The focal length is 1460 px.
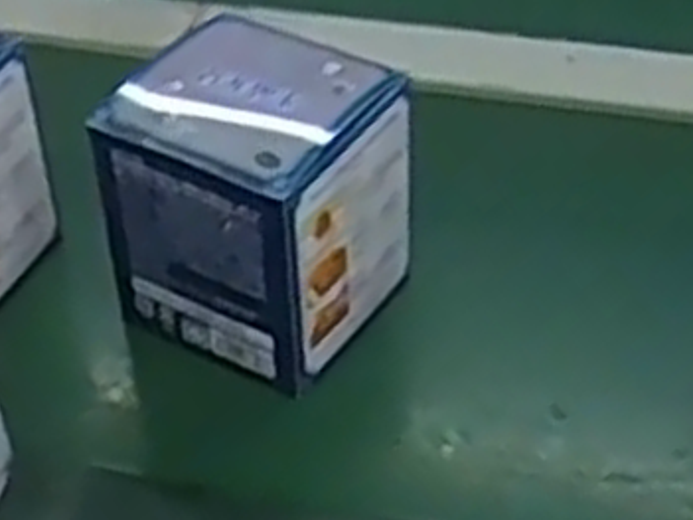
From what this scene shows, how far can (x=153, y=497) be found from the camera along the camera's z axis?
492mm

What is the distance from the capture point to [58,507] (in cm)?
48.4

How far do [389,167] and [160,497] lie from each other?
0.466 ft

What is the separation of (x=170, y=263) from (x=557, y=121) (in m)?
0.222

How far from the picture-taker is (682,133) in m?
0.642

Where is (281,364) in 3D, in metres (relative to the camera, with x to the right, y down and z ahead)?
(-0.023, 0.037, 0.517)

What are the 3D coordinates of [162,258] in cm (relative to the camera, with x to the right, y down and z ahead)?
(-6.5, 0.0, 52.2)

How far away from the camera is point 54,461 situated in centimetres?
49.6

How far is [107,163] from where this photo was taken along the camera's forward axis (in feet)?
1.668

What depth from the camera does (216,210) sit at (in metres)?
0.488

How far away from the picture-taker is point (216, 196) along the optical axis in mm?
484

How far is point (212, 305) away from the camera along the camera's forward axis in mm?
520

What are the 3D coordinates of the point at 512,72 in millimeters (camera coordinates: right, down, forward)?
(78, -88, 695)

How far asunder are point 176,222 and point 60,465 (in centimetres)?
9.1

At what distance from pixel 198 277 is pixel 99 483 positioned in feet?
0.259

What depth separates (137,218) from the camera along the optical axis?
514 millimetres
